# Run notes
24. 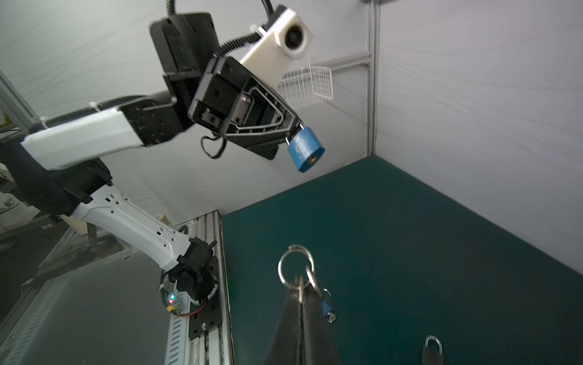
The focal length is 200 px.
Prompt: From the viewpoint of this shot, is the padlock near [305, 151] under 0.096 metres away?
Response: no

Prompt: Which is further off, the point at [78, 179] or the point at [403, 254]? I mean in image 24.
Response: the point at [403, 254]

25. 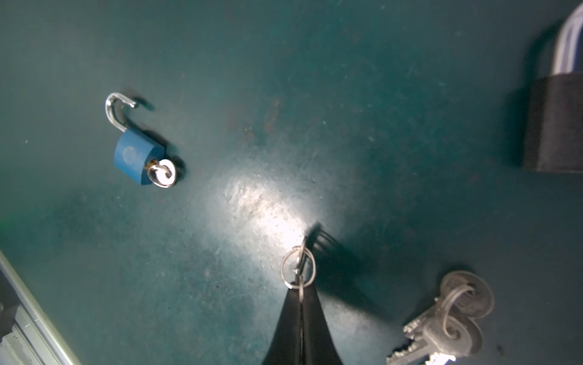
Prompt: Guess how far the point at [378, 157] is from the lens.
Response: approximately 0.090 metres

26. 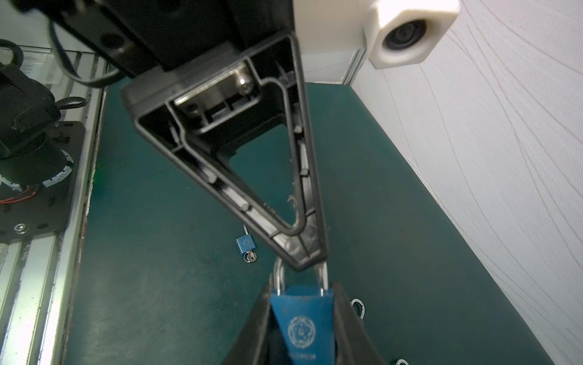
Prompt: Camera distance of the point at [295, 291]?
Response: approximately 0.078 metres

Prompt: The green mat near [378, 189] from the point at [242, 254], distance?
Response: approximately 0.353 metres

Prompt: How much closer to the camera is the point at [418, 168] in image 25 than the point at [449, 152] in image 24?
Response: 0.545 metres

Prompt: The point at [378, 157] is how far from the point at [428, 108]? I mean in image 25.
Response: approximately 0.026 metres

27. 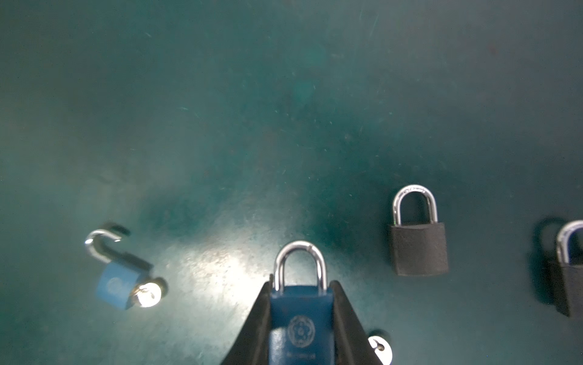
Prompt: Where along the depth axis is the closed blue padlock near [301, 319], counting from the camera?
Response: approximately 0.076 metres

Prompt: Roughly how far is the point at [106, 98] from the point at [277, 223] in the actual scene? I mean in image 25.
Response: approximately 0.143 metres

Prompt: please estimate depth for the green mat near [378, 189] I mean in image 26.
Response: approximately 0.516 metres

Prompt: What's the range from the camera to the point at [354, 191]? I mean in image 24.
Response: approximately 0.773 metres

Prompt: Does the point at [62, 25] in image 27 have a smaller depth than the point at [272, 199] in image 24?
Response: yes

